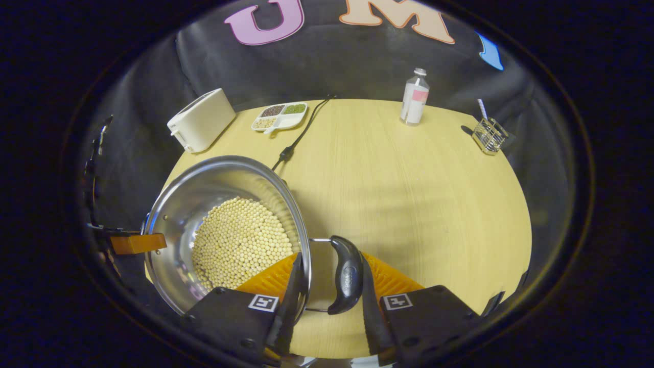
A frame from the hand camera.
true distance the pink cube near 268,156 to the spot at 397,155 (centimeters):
Pink cube not found.
small bottle position in the image:
415,97
the spot at 375,233 distance from lens (centimeters):
25.5
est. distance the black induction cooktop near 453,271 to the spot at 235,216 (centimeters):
Not in the image.
depth diff the round wooden table near 409,194 - the spot at 257,254 (centimeters):
10.5
